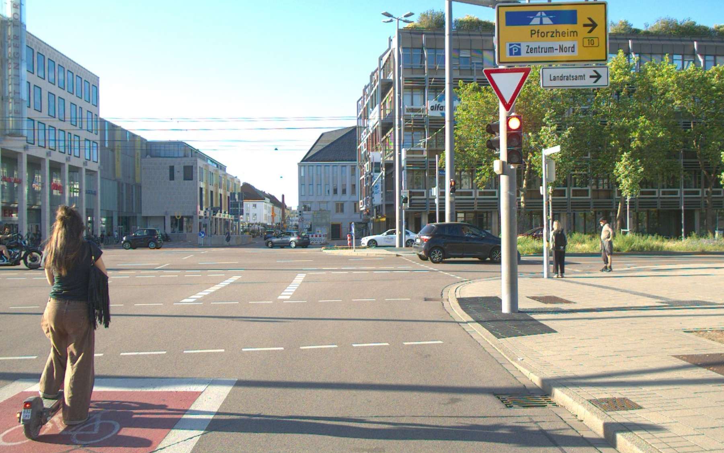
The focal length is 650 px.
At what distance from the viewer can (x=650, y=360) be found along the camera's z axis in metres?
7.01

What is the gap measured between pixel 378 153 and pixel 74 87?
3930 cm

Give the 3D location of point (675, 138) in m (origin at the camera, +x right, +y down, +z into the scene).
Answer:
(28.90, -7.72, 59.31)

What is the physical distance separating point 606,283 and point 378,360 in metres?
10.2

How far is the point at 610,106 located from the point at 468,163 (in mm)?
15840

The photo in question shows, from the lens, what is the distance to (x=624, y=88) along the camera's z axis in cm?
5642

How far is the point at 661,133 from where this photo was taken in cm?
5343

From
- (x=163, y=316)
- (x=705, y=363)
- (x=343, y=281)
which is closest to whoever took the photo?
(x=705, y=363)

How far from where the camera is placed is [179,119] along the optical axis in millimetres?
33278

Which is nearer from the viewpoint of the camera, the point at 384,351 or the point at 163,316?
the point at 384,351

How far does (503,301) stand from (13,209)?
248 feet

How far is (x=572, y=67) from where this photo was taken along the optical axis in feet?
36.1

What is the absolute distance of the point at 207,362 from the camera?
726 centimetres

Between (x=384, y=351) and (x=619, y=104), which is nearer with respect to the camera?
(x=384, y=351)

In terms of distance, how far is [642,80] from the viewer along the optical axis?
57.4 meters

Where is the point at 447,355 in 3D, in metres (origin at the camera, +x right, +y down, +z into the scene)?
(1.02, 1.46, 7.73)

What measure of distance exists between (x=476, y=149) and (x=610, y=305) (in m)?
56.9

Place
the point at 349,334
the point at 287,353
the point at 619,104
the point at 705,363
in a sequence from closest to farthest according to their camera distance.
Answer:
the point at 705,363, the point at 287,353, the point at 349,334, the point at 619,104

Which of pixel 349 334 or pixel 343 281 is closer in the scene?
pixel 349 334

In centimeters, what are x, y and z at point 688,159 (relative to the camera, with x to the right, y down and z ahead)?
(3495, -683, 6884)

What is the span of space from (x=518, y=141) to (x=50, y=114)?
50515 mm

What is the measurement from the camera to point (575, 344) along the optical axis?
26.4 feet

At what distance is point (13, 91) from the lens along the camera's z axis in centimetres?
6140
